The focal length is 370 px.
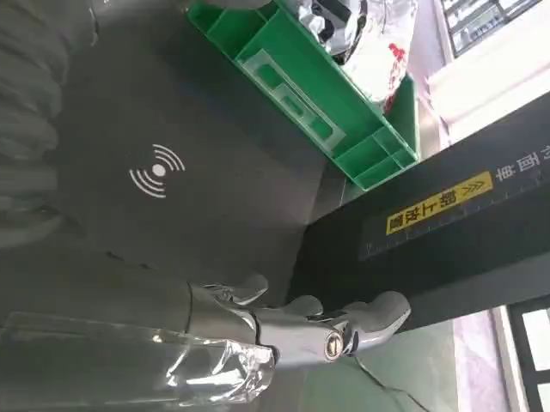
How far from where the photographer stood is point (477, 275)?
21.5 centimetres

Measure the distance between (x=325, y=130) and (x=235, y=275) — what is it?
0.300 meters

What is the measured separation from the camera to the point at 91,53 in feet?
1.090

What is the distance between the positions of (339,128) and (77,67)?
346 mm

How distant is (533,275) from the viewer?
0.664 feet

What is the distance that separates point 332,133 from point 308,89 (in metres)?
0.075

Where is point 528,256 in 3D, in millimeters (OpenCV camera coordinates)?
(143, 29, 197)

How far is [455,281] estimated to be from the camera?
225 mm

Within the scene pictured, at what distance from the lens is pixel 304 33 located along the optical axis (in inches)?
18.36

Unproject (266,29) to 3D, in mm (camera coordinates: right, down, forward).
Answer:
(-10, -226, 478)

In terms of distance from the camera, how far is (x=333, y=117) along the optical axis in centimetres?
54.0

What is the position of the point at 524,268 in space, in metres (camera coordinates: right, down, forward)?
(0.144, 0.036, 0.201)

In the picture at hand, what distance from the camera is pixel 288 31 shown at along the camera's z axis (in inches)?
18.67

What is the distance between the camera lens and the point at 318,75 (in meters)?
0.504

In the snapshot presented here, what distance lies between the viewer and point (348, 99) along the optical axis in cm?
51.8
